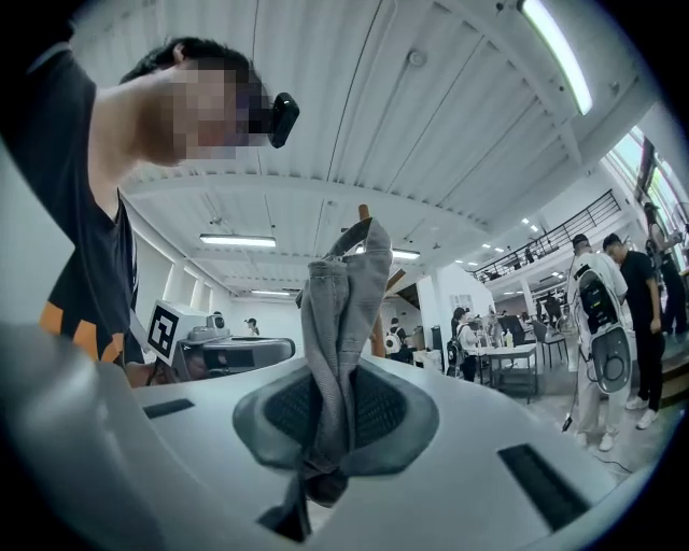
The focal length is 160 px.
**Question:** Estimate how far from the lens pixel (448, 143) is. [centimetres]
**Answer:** 122.1 cm

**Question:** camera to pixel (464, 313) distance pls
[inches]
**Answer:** 89.6 in

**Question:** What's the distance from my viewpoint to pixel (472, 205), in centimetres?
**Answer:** 200.8 cm

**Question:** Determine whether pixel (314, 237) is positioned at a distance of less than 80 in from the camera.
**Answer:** Nope

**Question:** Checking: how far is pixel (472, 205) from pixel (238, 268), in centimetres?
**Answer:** 522.0 cm

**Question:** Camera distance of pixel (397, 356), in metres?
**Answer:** 3.470 m

